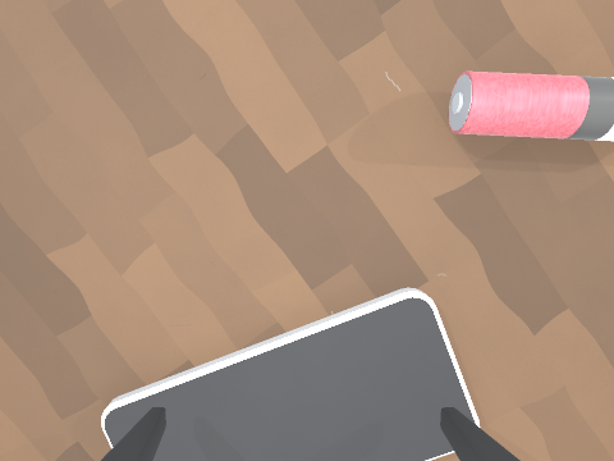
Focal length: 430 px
> Work out how much farther the phone @ column 315, row 392 lies from the camera than the battery @ column 564, row 106 does. I need it in mm. Reply in plain English.
The depth of the phone @ column 315, row 392 minus the depth of the battery @ column 564, row 106 comes out to 22 millimetres.
> what depth is the spot at column 8, row 359 at
I need it in mm. Reply in plain English.
The estimated depth of the spot at column 8, row 359 from the camera is 169 millimetres.
> Estimate the distance between the camera and the spot at column 132, row 287. I need it in mm. Reply in plain English.
The spot at column 132, row 287 is at a depth of 168 millimetres.
> I want to know how far the spot at column 155, row 333 is from the camera. I need it in mm. Reply in plain English.
In camera coordinates, the spot at column 155, row 333 has a depth of 171 millimetres.
> What's the camera's distance to the spot at column 296, row 192 (mm)? Reply in plain English.
In this image, the depth of the spot at column 296, row 192 is roughly 167 millimetres.
> Based on this photo, what's the distance between the phone @ column 315, row 392 and the battery @ column 564, row 106 (mm)? Reply in plain English.
The direct distance between the phone @ column 315, row 392 and the battery @ column 564, row 106 works out to 133 millimetres.
> What's the depth to the spot at column 393, row 228 (mm)? Reply in plain English.
The camera is separated from the spot at column 393, row 228 by 171 millimetres.
> What's the depth of the spot at column 218, row 243 in this frame (mm)? Reply in plain English.
Along the camera's viewing axis, the spot at column 218, row 243 is 168 millimetres out.
